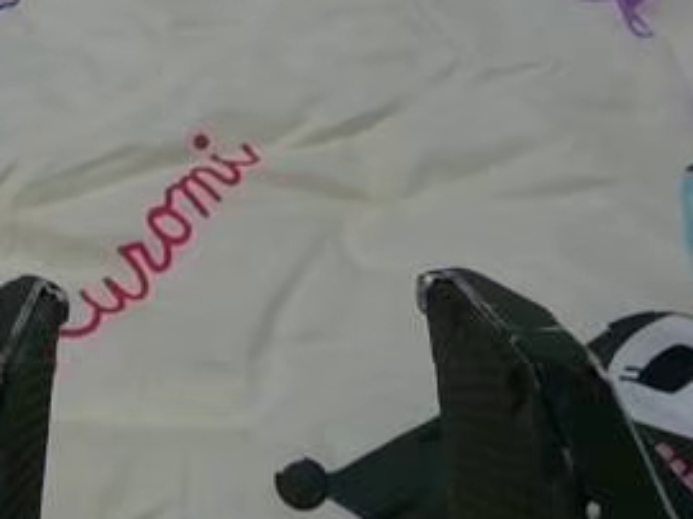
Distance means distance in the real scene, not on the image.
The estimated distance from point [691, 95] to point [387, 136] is 131 mm.
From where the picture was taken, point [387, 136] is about 461 mm away.
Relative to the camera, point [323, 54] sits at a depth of 480 mm.
